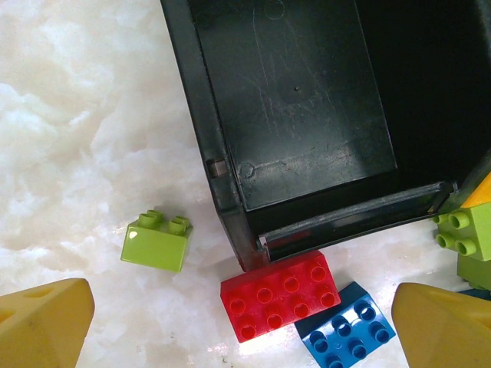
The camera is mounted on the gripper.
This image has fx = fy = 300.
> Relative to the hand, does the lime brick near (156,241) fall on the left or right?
left
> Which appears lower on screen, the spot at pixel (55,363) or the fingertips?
the spot at pixel (55,363)
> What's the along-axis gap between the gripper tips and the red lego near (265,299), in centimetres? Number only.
5.6
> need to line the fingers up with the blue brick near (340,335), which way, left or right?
right
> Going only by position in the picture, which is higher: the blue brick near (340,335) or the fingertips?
the fingertips
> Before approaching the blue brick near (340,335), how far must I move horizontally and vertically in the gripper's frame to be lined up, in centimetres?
right by 5.6, then down by 8.0
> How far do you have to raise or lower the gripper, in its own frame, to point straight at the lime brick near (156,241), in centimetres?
down by 2.1
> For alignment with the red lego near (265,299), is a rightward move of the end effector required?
yes
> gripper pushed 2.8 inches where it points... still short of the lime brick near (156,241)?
no
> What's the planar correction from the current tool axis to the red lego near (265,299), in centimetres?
right by 1.3, then down by 6.0
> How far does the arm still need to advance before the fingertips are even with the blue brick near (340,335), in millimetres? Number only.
48
